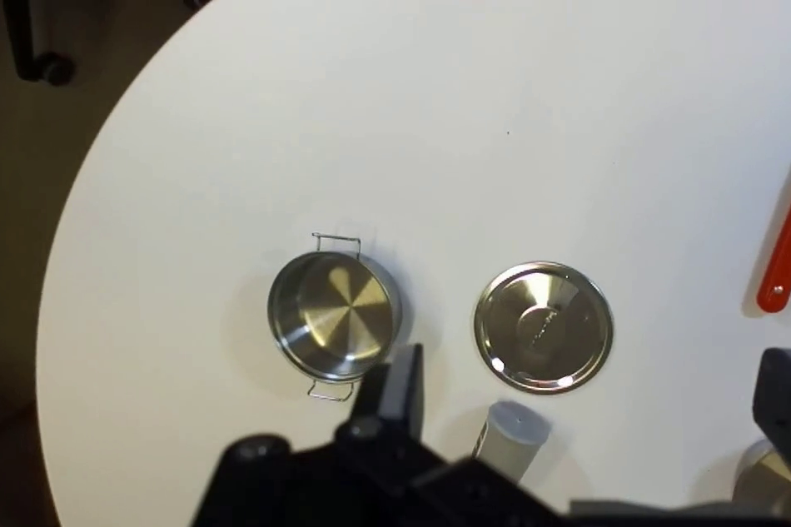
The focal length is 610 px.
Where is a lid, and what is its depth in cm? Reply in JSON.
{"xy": [544, 319], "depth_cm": 44.0}
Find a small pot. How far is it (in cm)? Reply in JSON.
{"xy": [333, 294], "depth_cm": 46.7}
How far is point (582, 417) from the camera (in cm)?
45.3
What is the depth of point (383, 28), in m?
0.425
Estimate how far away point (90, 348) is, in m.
0.559
